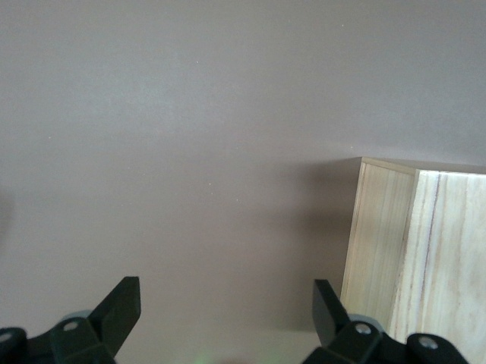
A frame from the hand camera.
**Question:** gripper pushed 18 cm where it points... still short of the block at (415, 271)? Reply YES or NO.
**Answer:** YES

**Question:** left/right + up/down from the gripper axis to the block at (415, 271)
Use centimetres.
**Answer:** Aligning the claw with the block at (415, 271) in the gripper's own frame takes 25.7 cm right and 8.5 cm down.

